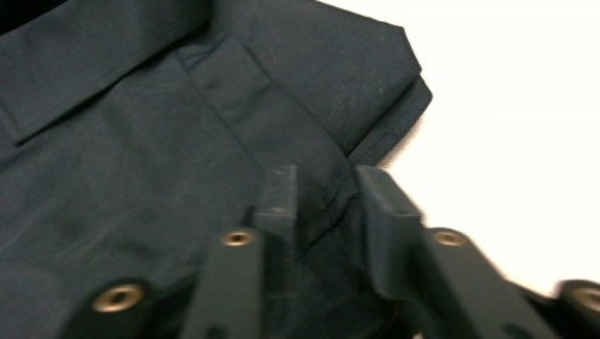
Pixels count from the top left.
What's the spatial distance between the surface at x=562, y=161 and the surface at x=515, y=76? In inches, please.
1.9 inches

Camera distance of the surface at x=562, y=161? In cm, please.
13.3 centimetres

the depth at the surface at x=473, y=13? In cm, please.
16.8 centimetres

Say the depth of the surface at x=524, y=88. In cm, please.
14.9 centimetres

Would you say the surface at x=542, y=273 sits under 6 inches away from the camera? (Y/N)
Y

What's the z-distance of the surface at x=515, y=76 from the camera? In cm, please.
15.2 centimetres

